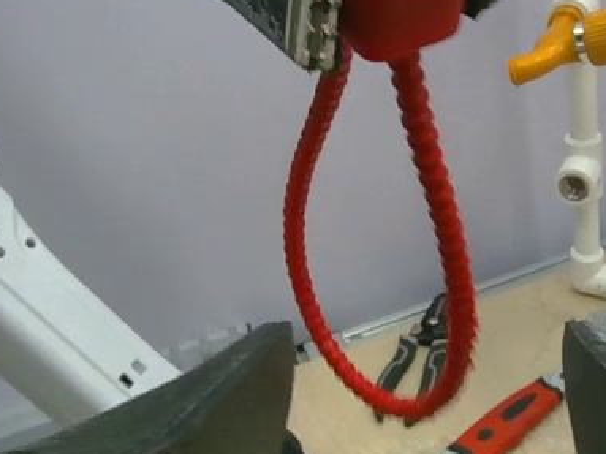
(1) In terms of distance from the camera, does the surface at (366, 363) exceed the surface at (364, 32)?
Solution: Yep
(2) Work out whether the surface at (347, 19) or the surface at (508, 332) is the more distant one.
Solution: The surface at (508, 332)
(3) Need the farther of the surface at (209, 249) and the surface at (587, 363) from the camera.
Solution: The surface at (209, 249)
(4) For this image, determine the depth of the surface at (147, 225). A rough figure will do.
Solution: 66 centimeters
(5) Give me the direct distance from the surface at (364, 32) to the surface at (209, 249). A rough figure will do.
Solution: 60 centimeters
